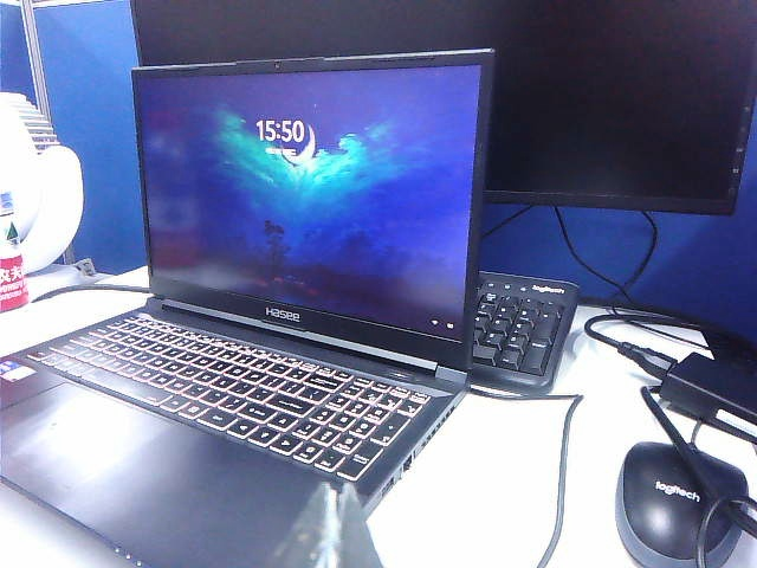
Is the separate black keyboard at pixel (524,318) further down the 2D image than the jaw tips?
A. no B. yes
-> A.
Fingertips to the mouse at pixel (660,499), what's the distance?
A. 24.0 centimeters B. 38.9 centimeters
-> A.
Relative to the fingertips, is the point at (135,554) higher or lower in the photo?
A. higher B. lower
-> B.
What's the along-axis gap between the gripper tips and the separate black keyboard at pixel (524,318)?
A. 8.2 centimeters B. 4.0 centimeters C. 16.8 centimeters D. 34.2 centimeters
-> D.
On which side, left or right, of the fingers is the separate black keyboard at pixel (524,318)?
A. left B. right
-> B.
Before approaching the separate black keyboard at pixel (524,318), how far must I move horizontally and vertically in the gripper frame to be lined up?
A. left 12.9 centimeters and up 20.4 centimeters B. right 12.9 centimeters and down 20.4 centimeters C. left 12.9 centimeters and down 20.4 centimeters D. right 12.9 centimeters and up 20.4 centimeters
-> B.
